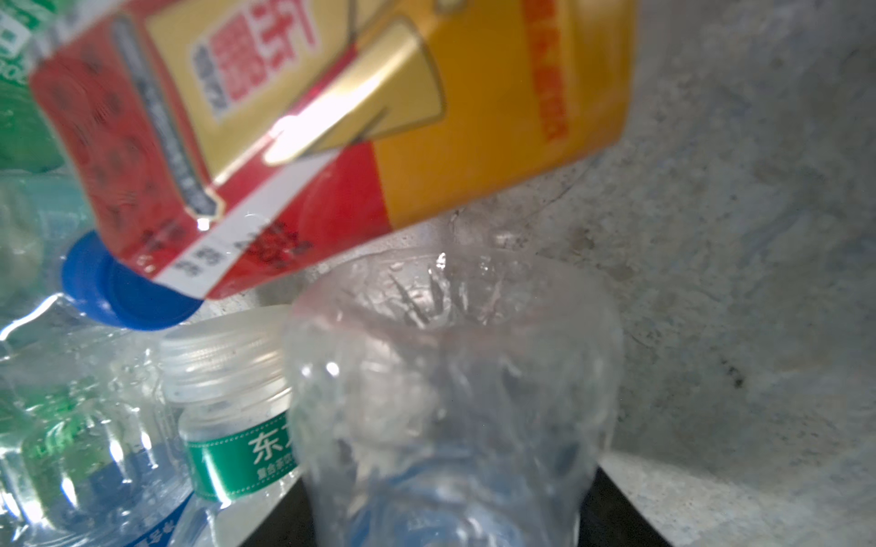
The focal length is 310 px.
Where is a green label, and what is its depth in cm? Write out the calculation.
Pixel: (235, 464)
Edge pixels: (234, 434), (251, 492)
Size in the image = sqrt((251 - 234)**2 + (492 - 434)**2) = 60 px
Real size ~ 1.8 cm
Distance from the camera = focal length * real size / size in the image = 310 * 1.8 / 60 = 9.3 cm
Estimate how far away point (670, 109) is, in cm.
7.3
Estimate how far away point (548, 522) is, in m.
0.07
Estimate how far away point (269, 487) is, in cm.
9.9
